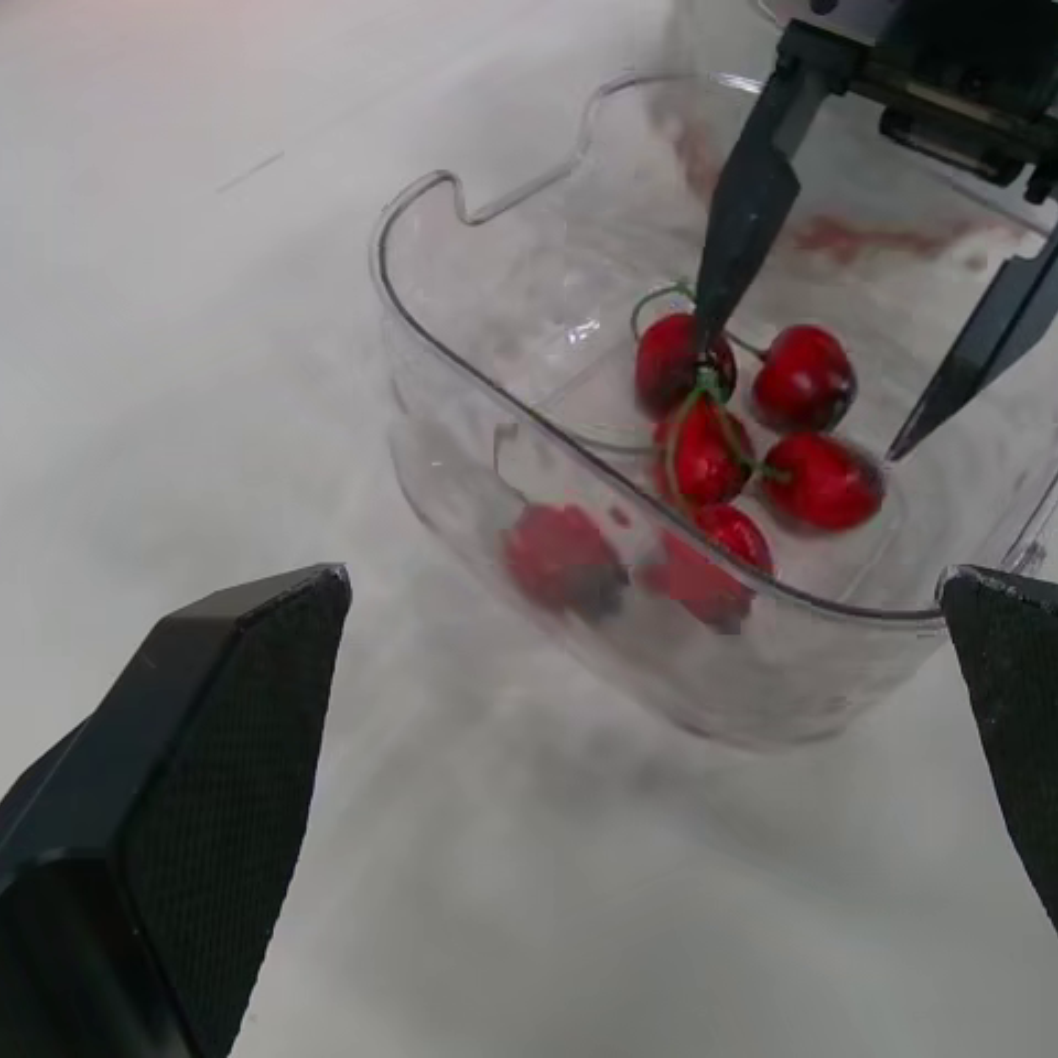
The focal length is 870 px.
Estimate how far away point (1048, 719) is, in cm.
8.1
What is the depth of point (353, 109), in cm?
36.2
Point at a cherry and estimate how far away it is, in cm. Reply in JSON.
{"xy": [807, 386], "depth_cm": 25.3}
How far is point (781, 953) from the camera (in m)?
0.18
